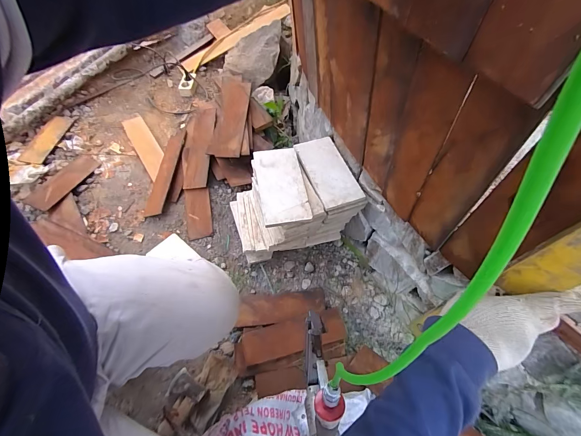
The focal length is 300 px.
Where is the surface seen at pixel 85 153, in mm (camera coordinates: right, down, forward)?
(-744, -234, 1073)

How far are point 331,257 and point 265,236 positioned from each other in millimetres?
199

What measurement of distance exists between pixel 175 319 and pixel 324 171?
44.7 centimetres

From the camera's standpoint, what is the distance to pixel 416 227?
0.546 m

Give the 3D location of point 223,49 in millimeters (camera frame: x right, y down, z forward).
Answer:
(-318, -799, 1409)

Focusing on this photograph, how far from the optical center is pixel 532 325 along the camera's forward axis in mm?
338

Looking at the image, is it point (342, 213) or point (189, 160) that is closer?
point (342, 213)

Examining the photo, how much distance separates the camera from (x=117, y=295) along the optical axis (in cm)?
41.0

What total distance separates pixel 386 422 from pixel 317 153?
56.0cm

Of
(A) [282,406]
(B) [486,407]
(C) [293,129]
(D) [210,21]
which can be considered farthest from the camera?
(D) [210,21]

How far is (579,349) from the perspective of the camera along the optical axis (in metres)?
0.410

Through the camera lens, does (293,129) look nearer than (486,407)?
No

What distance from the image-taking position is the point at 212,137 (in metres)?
1.008

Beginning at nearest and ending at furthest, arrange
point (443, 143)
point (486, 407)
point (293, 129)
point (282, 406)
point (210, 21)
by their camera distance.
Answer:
1. point (443, 143)
2. point (282, 406)
3. point (486, 407)
4. point (293, 129)
5. point (210, 21)

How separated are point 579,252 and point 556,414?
0.427m

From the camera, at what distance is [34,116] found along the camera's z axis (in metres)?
1.107

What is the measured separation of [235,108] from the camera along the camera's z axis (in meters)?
1.020

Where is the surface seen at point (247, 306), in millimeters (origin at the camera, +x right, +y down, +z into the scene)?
(-111, 230, 772)

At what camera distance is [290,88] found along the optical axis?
1.187 m

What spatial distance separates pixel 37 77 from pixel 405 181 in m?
1.423

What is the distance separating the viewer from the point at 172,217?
93.6cm

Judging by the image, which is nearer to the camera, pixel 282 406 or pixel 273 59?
pixel 282 406

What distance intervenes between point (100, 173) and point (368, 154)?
924 millimetres
